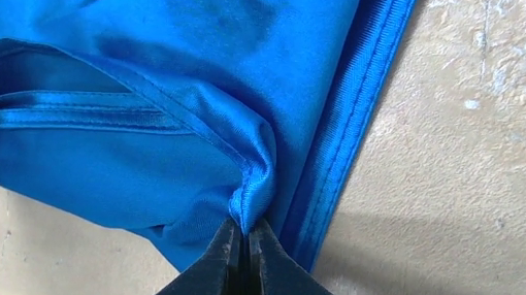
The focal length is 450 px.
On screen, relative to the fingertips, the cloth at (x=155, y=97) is higher.
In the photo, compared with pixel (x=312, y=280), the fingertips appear higher.
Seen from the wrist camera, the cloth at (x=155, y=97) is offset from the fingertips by 0.03 meters left.
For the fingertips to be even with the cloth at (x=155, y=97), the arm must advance 0.04 meters.
